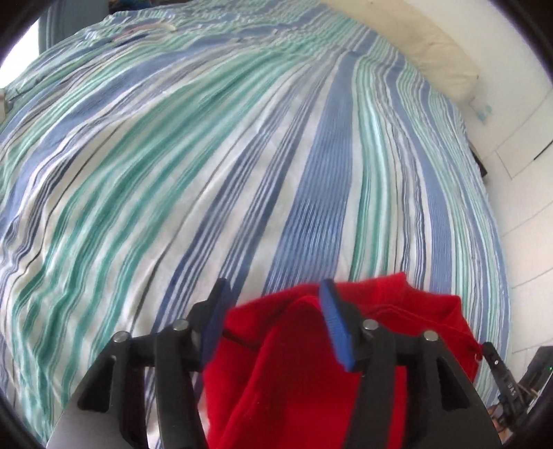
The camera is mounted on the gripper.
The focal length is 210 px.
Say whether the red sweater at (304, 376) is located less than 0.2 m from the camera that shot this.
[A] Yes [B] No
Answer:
A
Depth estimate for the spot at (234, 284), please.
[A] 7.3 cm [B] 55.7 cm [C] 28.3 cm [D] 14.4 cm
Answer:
D
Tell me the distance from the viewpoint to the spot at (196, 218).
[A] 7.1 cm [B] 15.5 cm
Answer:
B
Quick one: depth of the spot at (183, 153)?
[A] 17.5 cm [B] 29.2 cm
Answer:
A
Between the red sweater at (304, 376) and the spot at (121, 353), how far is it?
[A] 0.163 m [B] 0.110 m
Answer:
B
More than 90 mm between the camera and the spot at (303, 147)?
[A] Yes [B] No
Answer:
A
